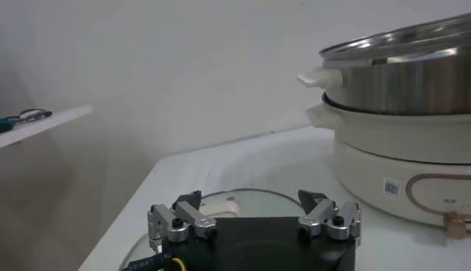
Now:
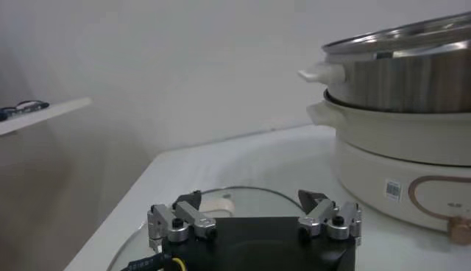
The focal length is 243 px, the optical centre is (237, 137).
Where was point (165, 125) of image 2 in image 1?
[166, 130]
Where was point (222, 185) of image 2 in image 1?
[225, 188]
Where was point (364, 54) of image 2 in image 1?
[360, 61]
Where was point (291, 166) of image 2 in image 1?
[292, 167]
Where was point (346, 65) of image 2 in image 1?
[344, 71]
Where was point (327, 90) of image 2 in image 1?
[325, 94]
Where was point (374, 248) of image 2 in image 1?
[375, 245]
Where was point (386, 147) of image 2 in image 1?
[384, 148]
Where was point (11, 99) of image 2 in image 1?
[12, 107]
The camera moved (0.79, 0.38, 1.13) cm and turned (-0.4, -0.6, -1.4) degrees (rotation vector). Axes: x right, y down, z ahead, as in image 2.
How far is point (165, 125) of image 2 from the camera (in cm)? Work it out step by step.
Match in image 1: (166, 130)
Lens distortion: small
Without the rotation = (166, 130) rotated by (0.4, 0.6, 1.4) degrees = (169, 127)
Shift in x = 169 - 165 = 4 px, too small to triangulate
Depth ≈ 71.9 cm
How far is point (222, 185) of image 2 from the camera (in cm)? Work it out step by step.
Match in image 1: (225, 188)
Lens distortion: small
Without the rotation = (225, 188) rotated by (0.4, 0.6, 1.4) degrees = (226, 186)
Shift in x = 226 - 222 = 4 px, too small to triangulate
Depth ≈ 48.2 cm
